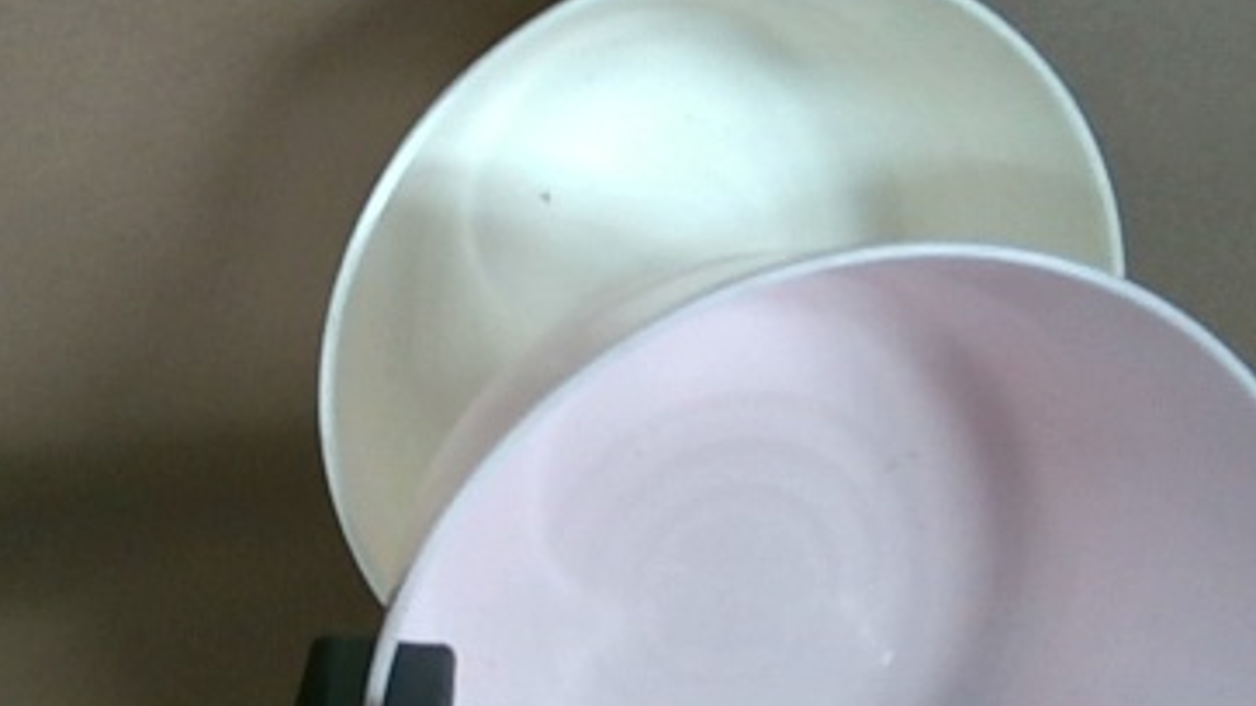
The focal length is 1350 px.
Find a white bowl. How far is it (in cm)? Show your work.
Location: (742, 105)
Edge pixels: (323, 363), (1032, 49)
Apparent span = sqrt((1032 - 323)^2 + (363 - 49)^2) = 775 px
True span: about 10.7 cm
Depth = focal length * true span / apparent span = 1350 * 10.7 / 775 = 18.6 cm
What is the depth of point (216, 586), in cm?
22.3
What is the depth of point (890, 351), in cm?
17.9
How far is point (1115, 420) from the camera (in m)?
0.163
